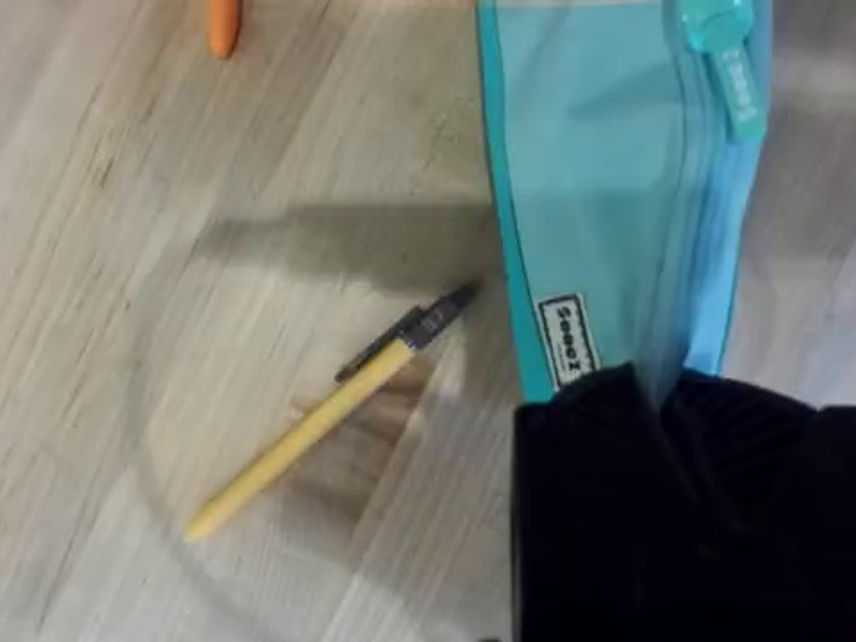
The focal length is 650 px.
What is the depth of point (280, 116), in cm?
25.5
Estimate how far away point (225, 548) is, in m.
0.258
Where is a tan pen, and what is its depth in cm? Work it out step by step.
Pixel: (329, 411)
Opposite edges: (186, 531), (470, 282)
Span in pixels = √((470 − 186)² + (531 − 282)²) = 378 px
Actual span ≈ 14.7 cm
Distance from the camera = focal length × actual span / span in pixels = 650 × 14.7 / 378 = 25.3 cm
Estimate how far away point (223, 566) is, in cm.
25.8
